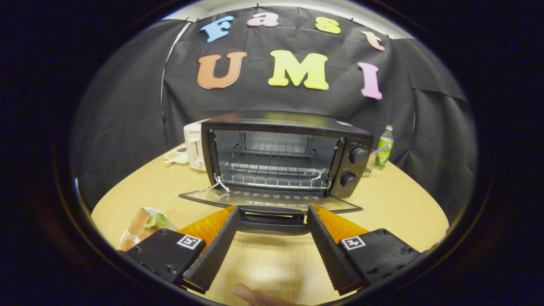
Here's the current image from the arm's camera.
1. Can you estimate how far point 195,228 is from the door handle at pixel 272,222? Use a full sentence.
The 3D distance between the door handle at pixel 272,222 and point 195,228 comes to 89 millimetres.
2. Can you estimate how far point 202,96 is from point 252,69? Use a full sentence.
The 3D distance between point 252,69 and point 202,96 comes to 357 millimetres.
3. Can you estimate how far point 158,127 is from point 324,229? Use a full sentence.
The 3D distance between point 324,229 and point 158,127 comes to 1075 millimetres.
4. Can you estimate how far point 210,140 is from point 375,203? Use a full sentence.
The 3D distance between point 375,203 and point 210,140 comes to 426 millimetres.
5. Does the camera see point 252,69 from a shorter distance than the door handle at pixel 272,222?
No.
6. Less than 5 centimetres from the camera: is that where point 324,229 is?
No.
